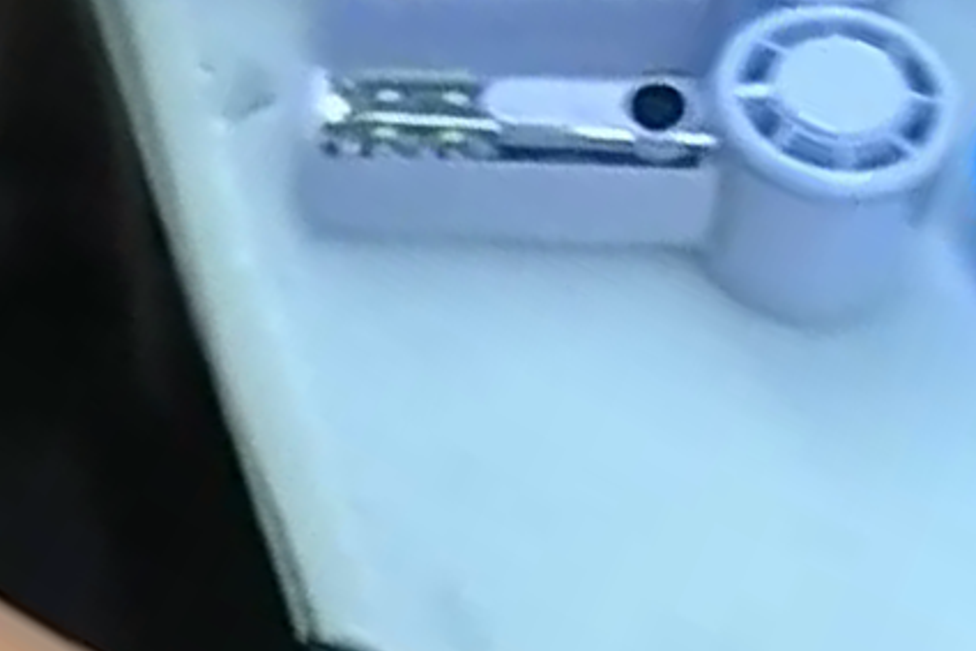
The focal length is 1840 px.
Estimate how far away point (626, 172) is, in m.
0.42
